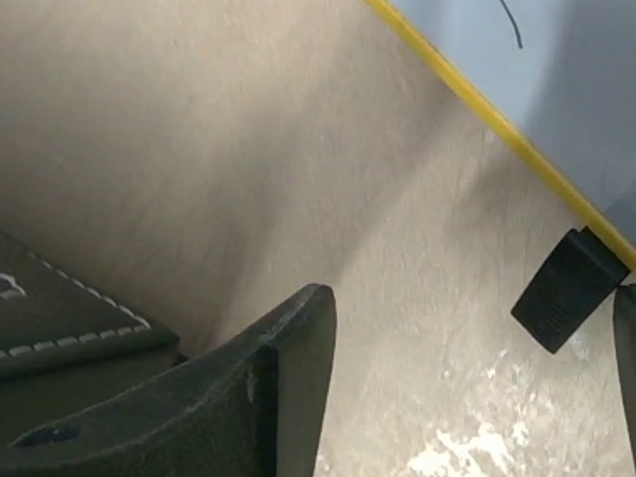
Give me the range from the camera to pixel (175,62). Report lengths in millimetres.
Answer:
Somewhere near 225 mm.
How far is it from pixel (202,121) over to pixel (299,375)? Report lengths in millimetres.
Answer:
My estimate is 117 mm.
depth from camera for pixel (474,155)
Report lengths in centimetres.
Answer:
About 17.5 cm from the camera.
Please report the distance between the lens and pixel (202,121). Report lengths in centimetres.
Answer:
It's roughly 22.2 cm from the lens.
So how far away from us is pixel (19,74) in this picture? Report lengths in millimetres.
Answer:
Roughly 262 mm.
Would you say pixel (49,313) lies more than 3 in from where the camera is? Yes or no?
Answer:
yes
